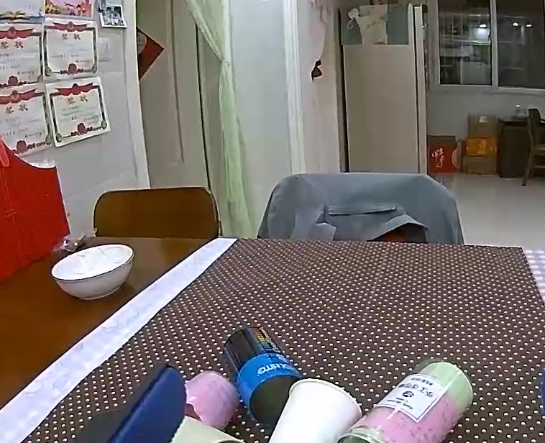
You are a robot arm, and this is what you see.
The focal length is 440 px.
From where the picture was taken, the spot at (209, 224) is about 1.17 m away.
From where the picture was taken, the spot at (323, 48) is about 3.19 m away.
From where the picture was taken, the spot at (422, 322) is about 0.57 m away.
From where the picture was taken, the spot at (248, 225) is about 2.73 m away.
From where the picture was taken, the spot at (496, 53) is about 4.37 m away.
From where the picture was taken, the spot at (371, 55) is about 3.74 m away.
The spot at (496, 53) and the spot at (281, 318) are 4.95 m apart.
